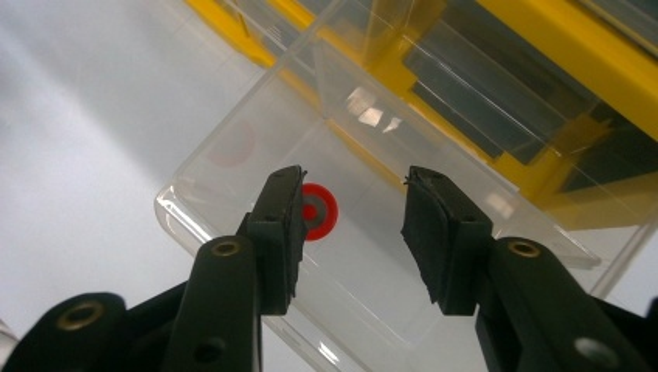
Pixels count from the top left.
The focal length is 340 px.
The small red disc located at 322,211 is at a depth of seventeen centimetres.
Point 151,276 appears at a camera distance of twenty-eight centimetres.
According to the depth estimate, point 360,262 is twenty-nine centimetres from the camera.
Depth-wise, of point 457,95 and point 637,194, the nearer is point 637,194.
